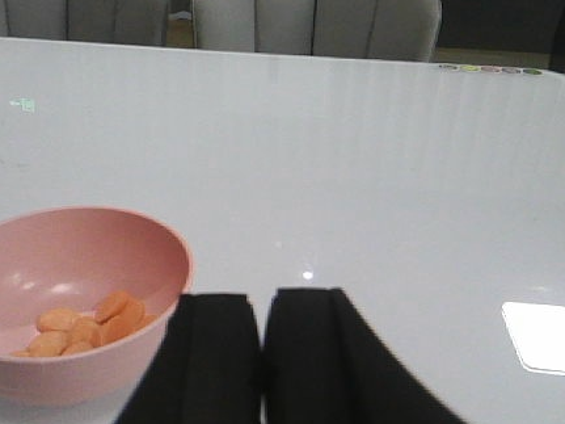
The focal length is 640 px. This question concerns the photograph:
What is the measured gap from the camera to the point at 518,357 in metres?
0.393

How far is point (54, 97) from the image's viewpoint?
708 millimetres

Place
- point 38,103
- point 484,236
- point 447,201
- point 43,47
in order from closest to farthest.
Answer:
point 484,236, point 447,201, point 38,103, point 43,47

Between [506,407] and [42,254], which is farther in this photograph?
[42,254]

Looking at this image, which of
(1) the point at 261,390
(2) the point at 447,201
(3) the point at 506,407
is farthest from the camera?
(2) the point at 447,201

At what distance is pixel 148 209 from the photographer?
0.510 metres

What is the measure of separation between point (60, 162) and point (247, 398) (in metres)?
0.522

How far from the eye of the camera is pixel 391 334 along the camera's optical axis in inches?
15.78

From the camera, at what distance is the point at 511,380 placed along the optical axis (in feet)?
1.235

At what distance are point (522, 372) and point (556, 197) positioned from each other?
24.0cm

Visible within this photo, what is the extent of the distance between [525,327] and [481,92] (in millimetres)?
444

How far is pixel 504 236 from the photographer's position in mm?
511

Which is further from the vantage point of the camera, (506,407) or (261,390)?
(506,407)

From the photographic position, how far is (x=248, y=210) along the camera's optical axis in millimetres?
518

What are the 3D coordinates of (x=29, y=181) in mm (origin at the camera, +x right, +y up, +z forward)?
(-214, 25, 536)

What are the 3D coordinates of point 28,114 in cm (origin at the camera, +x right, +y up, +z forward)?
(-26.8, 10.2, 66.3)

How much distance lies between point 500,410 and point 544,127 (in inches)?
17.27

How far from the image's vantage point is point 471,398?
0.362 meters

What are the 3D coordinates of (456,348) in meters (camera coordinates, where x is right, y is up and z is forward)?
(0.102, -0.079, 0.396)

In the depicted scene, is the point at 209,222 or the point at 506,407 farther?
the point at 209,222

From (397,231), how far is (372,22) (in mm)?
871

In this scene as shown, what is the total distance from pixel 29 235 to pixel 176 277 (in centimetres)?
9.3

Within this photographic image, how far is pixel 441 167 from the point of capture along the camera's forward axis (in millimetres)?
611
